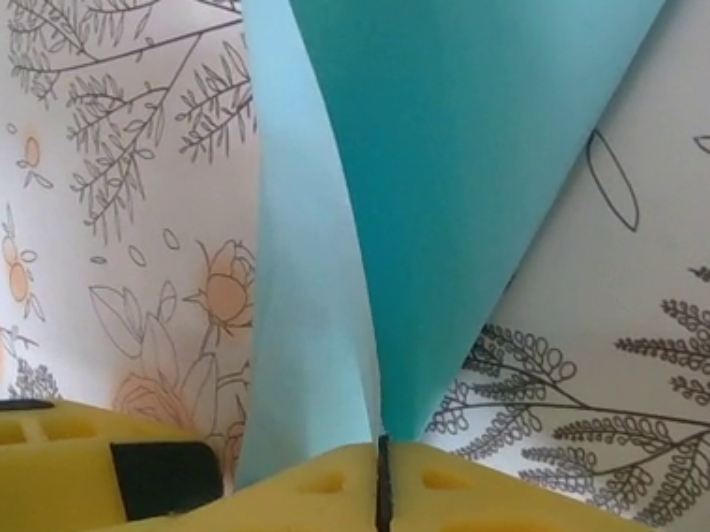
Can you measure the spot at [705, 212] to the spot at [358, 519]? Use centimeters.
Just about 5.0 cm.
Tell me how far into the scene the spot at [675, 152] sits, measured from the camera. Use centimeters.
8.2 cm, roughly.
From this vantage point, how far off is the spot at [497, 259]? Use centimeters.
It's 10.0 cm away.
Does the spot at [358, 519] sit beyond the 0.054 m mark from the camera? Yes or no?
yes
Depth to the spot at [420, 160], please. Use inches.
Around 4.1 in.
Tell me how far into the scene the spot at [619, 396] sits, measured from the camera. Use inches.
About 3.6 in from the camera.
